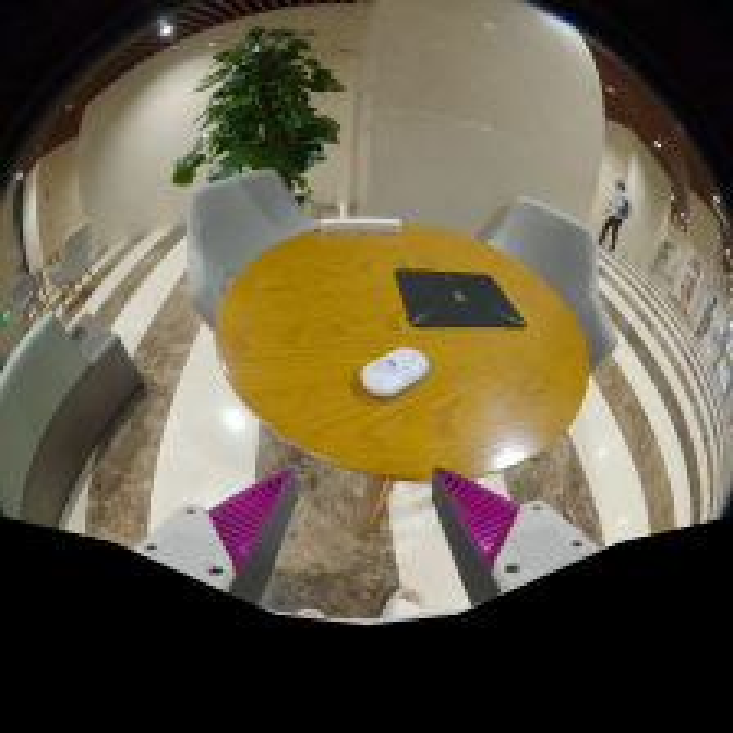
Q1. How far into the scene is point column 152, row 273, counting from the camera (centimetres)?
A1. In this image, the depth of point column 152, row 273 is roughly 213.6 centimetres.

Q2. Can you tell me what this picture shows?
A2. A gripper with two purple-padded fingers faces a round wooden table in an indoor lounge area, with a few items on the table, chairs around it and a leafy plant behind.

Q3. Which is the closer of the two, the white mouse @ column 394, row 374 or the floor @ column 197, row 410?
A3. The white mouse @ column 394, row 374 and the floor @ column 197, row 410 differ in depth, and the closer of them is the white mouse.

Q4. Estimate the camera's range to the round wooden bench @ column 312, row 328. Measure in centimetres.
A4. The camera is separated from the round wooden bench @ column 312, row 328 by 47.9 centimetres.

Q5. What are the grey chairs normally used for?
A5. They are normally used for sitting on.

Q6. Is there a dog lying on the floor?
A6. No, there is no dog on the floor.

